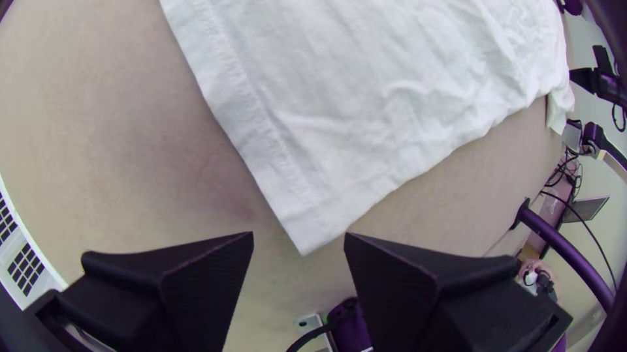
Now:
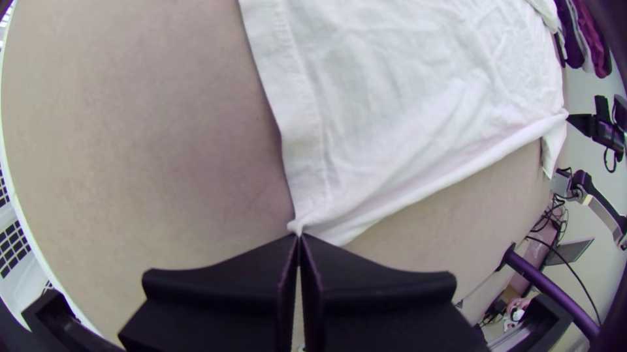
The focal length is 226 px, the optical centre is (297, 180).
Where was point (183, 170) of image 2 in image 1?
[132, 154]
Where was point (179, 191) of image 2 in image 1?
[134, 175]
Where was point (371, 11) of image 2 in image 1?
out of view
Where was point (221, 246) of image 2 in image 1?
[183, 223]
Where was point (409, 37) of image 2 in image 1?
out of view
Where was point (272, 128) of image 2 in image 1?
[202, 93]
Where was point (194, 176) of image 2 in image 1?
[142, 157]
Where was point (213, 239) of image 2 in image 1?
[174, 217]
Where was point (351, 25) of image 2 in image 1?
out of view
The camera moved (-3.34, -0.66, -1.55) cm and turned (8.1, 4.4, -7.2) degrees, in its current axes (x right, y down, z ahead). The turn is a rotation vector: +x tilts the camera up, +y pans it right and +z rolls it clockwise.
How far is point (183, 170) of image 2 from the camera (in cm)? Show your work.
In image 1: (132, 154)
Lens distortion: too large to triangulate
Estimated depth ≈ 10.4 cm
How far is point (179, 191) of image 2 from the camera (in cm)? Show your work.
In image 1: (134, 175)
Lens distortion: too large to triangulate
Estimated depth ≈ 10.7 cm
